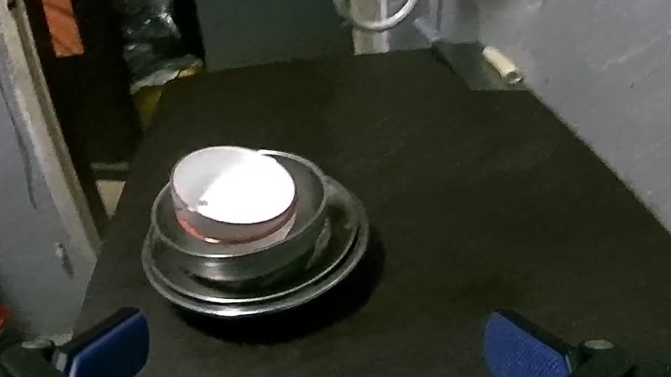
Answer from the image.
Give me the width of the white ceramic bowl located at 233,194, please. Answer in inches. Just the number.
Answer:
3.4
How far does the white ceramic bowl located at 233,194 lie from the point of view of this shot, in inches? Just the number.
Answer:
14.1
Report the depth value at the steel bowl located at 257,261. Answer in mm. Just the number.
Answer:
336
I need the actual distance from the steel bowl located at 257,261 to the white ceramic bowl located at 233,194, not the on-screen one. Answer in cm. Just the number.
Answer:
5.1
